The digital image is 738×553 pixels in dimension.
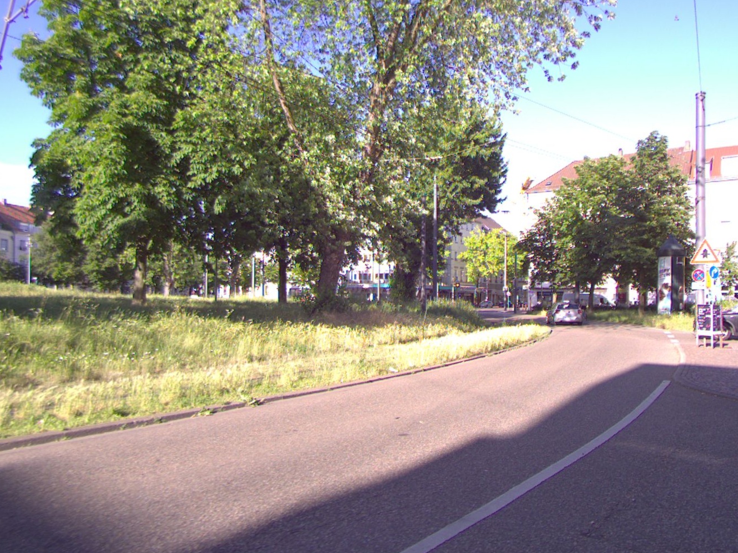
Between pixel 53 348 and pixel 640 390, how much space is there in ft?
34.4

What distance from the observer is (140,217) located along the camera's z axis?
20384mm

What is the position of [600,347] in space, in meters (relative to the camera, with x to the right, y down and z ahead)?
(6.64, 1.96, 15.47)

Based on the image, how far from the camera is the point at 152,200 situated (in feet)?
81.5

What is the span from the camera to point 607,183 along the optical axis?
157 feet

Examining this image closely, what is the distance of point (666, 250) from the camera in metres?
33.0

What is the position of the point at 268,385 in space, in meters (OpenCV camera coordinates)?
(-1.56, 1.65, 8.55)

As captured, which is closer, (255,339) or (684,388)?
(684,388)

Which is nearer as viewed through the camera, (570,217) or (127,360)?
(127,360)

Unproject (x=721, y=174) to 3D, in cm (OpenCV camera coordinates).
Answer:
(4330, -1198, 6640)

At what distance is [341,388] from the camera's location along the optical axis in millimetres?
8717

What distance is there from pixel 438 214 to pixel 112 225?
30546mm

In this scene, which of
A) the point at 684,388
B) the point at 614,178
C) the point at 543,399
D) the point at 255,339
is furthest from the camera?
the point at 614,178

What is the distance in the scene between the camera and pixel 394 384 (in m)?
9.03

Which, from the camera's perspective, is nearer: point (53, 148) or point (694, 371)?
point (694, 371)

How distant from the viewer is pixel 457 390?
8501 mm

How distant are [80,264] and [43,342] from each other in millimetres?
74660

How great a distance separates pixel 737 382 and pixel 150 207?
1881 centimetres

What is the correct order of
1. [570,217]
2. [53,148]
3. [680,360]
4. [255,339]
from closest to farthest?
[680,360]
[255,339]
[53,148]
[570,217]

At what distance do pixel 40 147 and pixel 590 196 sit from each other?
38.2 meters

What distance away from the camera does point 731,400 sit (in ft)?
24.9

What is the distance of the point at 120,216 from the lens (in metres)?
20.4

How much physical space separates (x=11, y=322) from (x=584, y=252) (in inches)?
1759
